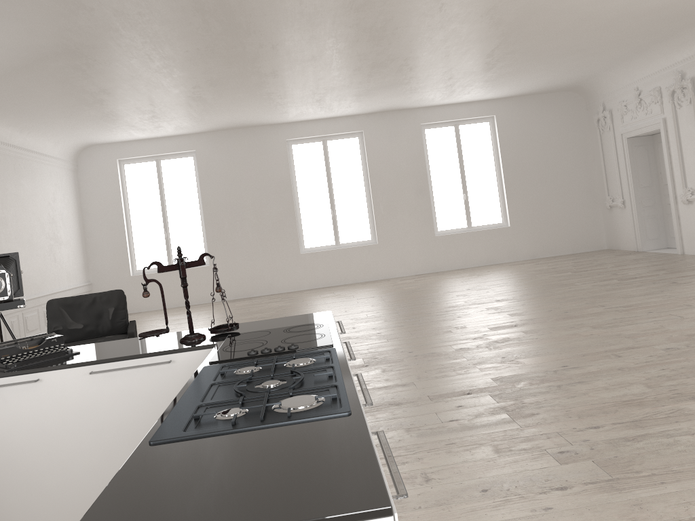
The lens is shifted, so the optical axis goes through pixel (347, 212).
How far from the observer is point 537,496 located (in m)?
2.80

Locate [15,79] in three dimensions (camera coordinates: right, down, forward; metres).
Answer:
(-4.37, -1.76, 7.91)

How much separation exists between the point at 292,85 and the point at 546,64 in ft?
15.5

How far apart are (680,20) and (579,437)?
813 centimetres

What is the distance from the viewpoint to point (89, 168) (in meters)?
13.4

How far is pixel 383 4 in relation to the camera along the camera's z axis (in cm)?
689

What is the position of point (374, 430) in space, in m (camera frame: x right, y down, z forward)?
(0.18, 1.44, 3.95)

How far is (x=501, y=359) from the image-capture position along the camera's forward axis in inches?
209

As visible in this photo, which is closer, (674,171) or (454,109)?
(674,171)

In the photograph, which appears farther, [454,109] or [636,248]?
[454,109]

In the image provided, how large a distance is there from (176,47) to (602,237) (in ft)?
35.6

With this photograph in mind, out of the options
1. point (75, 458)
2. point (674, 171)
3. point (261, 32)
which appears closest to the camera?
point (75, 458)

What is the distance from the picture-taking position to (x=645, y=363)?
4675mm

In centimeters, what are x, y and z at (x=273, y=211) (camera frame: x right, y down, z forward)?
(-169, -3, 1361)

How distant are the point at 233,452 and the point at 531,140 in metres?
13.7

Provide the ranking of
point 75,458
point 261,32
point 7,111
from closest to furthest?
1. point 75,458
2. point 261,32
3. point 7,111

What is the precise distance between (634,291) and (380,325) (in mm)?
3396

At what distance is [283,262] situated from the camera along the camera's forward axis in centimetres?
1360

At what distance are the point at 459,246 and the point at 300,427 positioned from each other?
12.7 m

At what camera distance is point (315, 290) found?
43.5 ft

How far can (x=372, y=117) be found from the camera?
45.4 feet

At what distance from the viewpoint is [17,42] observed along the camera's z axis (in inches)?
261

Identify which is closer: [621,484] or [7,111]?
[621,484]
